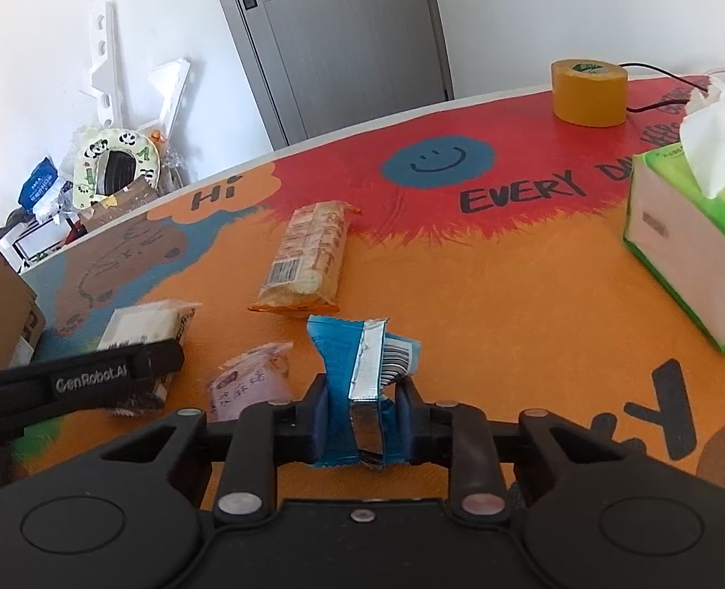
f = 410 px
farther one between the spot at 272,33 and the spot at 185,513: the spot at 272,33
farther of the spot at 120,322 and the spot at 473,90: the spot at 473,90
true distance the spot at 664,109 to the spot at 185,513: 19 inches
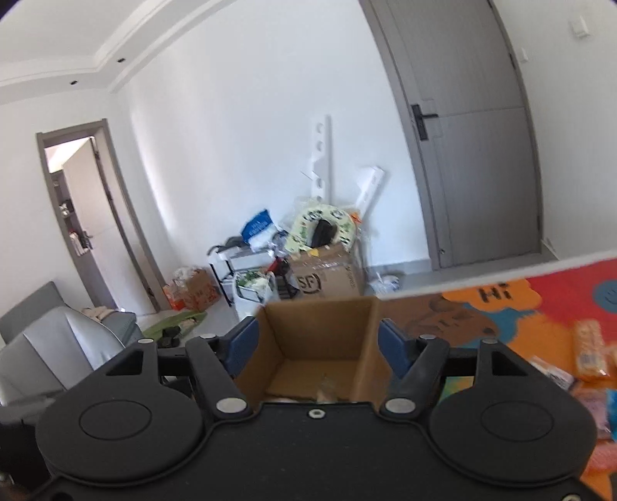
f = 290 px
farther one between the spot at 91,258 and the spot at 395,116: the spot at 91,258
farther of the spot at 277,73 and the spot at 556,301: the spot at 277,73
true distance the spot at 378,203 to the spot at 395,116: 22 inches
